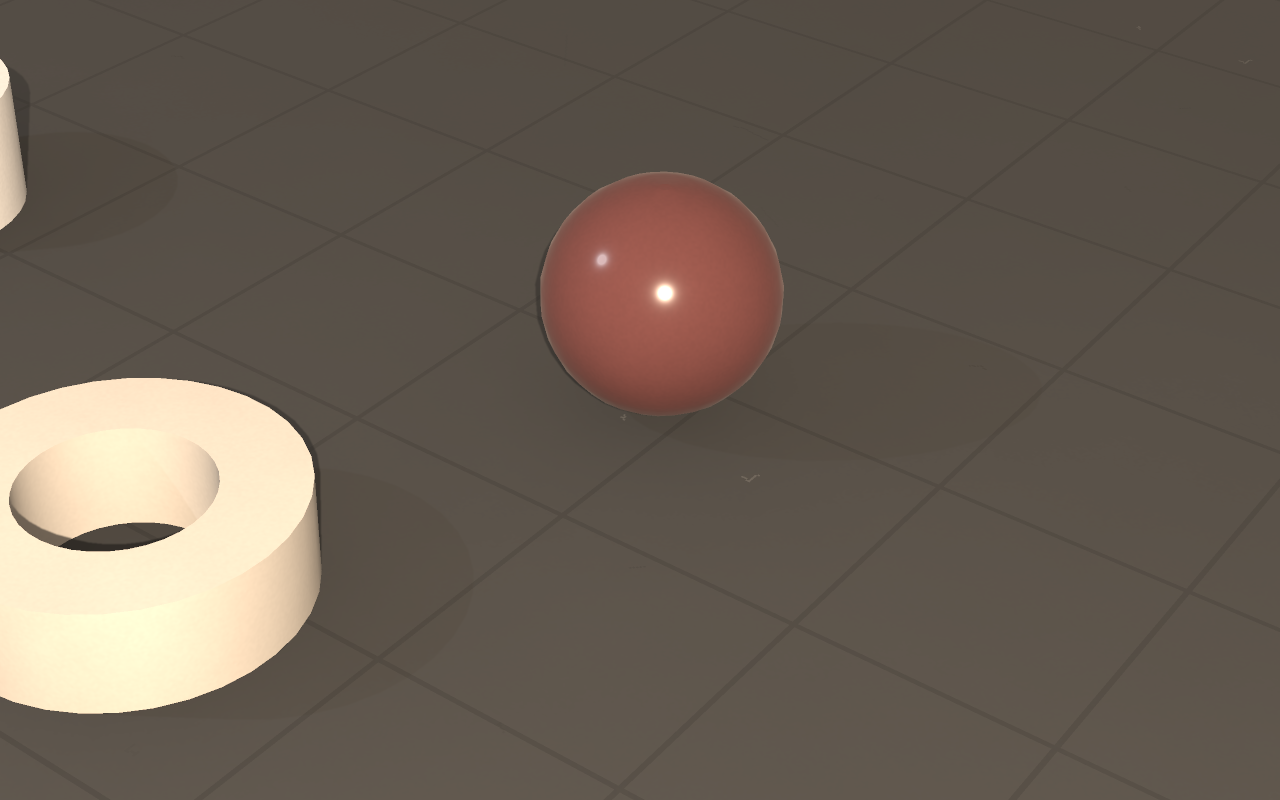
- closest to lens, the ball at [661, 294] or point [787, 281]: The ball at [661, 294]
- point [280, 489] observed depth: 13.5 inches
- point [7, 169] compared to point [667, 268], nearer: Point [667, 268]
- 3D distance between point [7, 169] and the ball at [661, 294]: 6.0 inches
- point [338, 351] distance to camera: 16.2 inches
- distance from camera to point [142, 514]: 14.4 inches
- point [646, 190] depth: 14.8 inches
